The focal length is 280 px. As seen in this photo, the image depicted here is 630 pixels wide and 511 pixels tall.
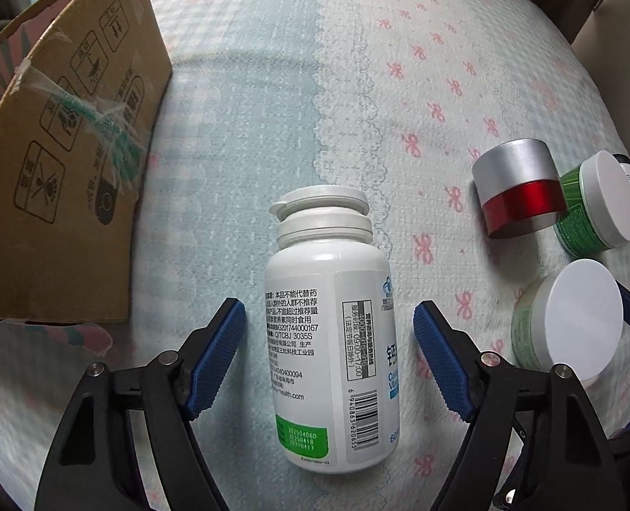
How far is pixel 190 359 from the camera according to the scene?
7.7 centimetres

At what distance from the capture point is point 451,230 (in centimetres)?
13.4

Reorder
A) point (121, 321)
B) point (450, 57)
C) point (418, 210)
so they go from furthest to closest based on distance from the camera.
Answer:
1. point (450, 57)
2. point (418, 210)
3. point (121, 321)

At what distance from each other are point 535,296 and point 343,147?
0.437ft

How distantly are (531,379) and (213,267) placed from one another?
0.14 meters

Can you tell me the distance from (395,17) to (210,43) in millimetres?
152

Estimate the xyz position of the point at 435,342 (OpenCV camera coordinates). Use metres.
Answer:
(0.043, 0.033, 0.092)

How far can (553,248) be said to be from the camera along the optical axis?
137 mm

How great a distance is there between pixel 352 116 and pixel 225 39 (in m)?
0.11

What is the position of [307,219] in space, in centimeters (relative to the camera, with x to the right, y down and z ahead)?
(-0.3, -1.2, 9.4)

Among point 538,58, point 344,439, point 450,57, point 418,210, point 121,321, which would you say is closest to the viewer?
point 344,439

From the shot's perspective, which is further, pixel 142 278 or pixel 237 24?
pixel 237 24

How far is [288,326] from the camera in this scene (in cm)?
8.6

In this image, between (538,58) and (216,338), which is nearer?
(216,338)

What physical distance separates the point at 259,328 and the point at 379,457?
0.242 feet

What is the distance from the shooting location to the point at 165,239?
0.403ft

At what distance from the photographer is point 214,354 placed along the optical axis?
0.09m

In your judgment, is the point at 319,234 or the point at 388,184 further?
the point at 388,184

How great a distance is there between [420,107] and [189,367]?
0.581ft

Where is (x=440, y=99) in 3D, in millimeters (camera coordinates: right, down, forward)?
(82, -101, 147)

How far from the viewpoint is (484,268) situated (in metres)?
0.13

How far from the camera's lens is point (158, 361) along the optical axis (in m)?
0.07

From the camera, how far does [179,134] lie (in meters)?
0.13
